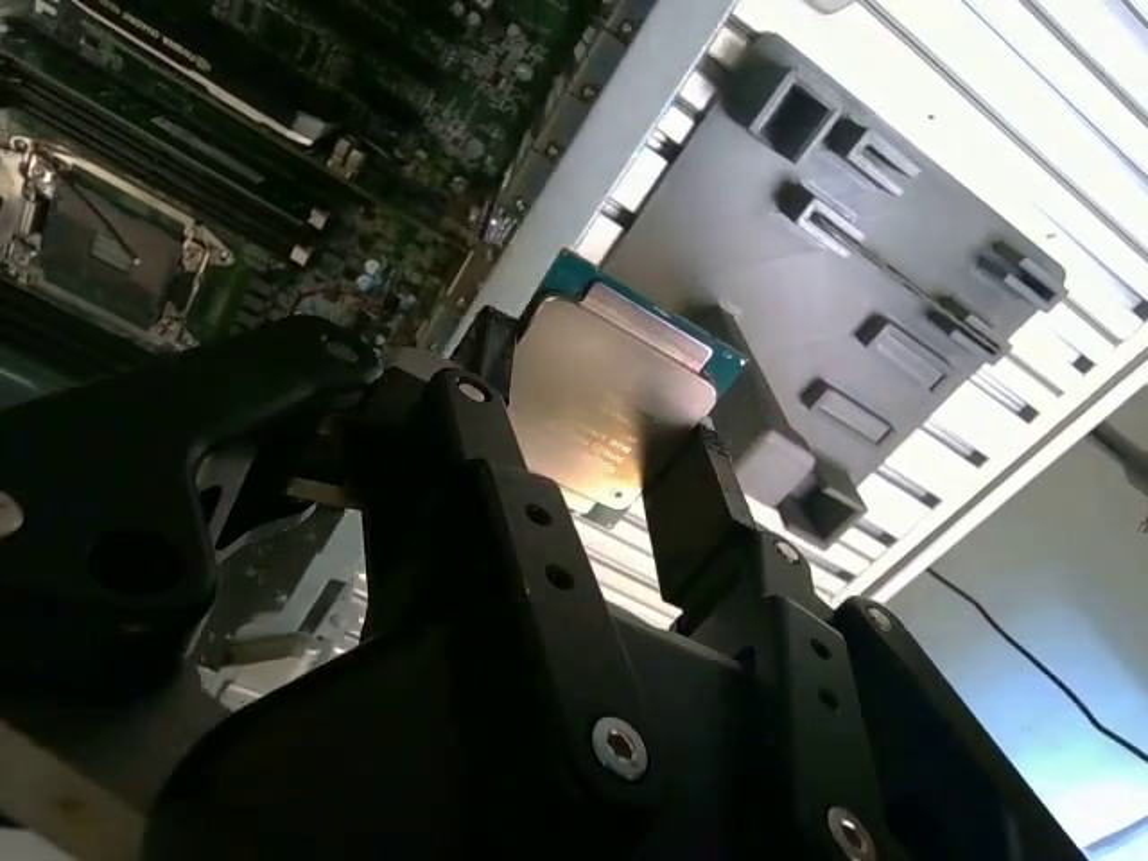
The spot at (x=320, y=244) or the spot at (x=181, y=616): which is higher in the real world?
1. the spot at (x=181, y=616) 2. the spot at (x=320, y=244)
1.

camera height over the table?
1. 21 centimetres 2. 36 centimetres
2.

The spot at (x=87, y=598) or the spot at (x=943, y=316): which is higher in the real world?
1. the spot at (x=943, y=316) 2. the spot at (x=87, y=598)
2.

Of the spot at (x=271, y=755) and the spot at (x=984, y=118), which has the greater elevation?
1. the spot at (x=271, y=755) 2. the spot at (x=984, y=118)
1.

